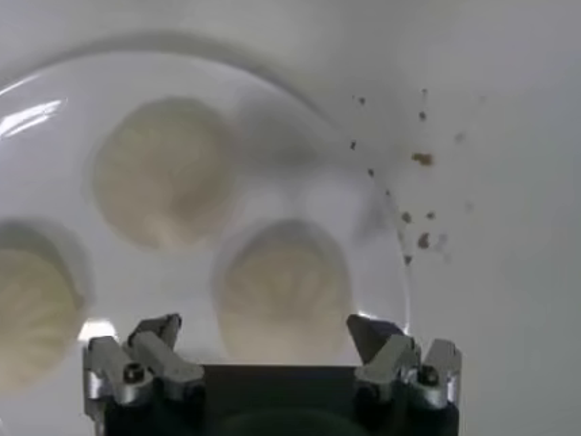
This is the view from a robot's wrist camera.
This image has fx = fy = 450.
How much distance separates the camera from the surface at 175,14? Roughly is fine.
29 cm.

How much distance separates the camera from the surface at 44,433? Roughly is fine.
26 cm.

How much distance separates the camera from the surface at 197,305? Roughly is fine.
29 cm.

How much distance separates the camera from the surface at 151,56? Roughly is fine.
26 cm.

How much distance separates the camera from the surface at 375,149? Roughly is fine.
32 cm.

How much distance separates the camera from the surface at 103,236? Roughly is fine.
27 cm.

